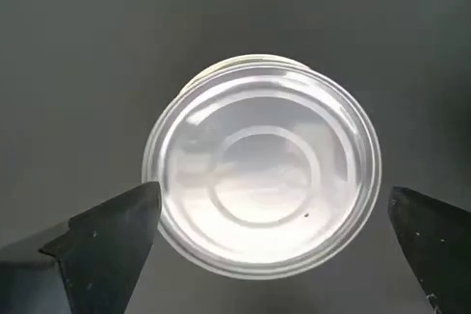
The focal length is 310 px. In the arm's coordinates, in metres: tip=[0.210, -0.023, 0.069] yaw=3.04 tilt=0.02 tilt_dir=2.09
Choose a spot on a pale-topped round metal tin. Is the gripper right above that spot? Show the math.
Pale-topped round metal tin: pixel (261, 159)
Spot straight below the gripper: (274, 188)
Error right in the image ≈ -0.005 m
Error up in the image ≈ 0.011 m
Image right, in the arm's axes = (cos(yaw), sin(yaw)) = (cos(3.04), sin(3.04)) = (-0.995, 0.101)
Image up, in the arm's axes = (-sin(yaw), cos(yaw)) = (-0.101, -0.995)
Move = error right × image right + error up × image up = -0.005 × (-0.995, 0.101) + 0.011 × (-0.101, -0.995) = (0.004, -0.011) m
Target = tip + move = (0.210, -0.023) + (0.004, -0.011) = (0.214, -0.034) m
Length of the move = √(0.004² + (-0.011)²) = 0.012 m
Lined up (within 0.02 m)? 0.012 < 0.02, so yes
